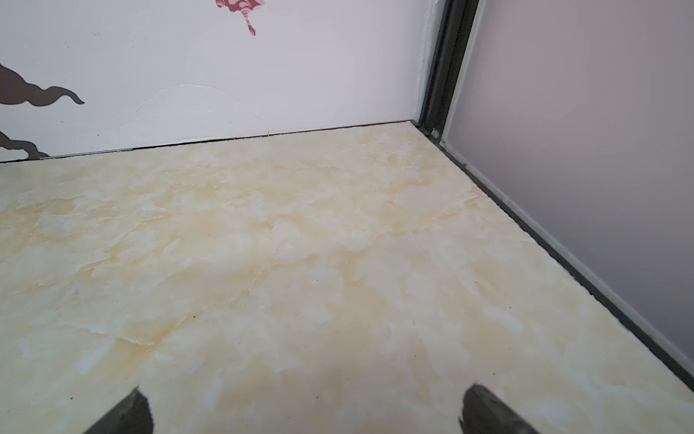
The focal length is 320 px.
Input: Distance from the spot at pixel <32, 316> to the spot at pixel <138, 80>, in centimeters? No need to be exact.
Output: 30 centimeters
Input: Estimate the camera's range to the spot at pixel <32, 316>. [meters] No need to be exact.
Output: 0.20 meters
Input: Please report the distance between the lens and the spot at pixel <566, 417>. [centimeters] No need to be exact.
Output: 20 centimeters
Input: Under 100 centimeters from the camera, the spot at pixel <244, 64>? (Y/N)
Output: Y
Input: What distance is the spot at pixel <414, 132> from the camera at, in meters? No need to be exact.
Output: 0.45 meters
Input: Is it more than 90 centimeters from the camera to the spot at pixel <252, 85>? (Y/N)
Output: N
